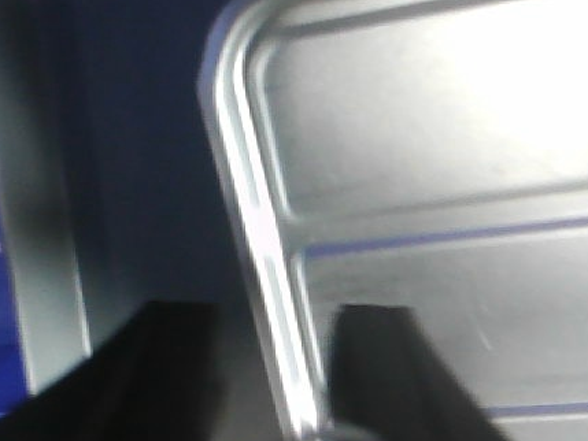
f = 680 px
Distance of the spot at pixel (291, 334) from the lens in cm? 15.3
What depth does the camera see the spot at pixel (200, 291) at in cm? 16.0
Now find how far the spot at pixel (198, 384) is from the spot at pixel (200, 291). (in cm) 6.2
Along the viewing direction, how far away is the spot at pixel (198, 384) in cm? 9.9
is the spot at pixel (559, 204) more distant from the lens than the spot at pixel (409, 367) yes
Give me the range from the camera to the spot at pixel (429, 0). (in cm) 13.0
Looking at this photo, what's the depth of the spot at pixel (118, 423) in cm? 7.8
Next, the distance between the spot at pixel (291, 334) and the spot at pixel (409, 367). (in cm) 6.0
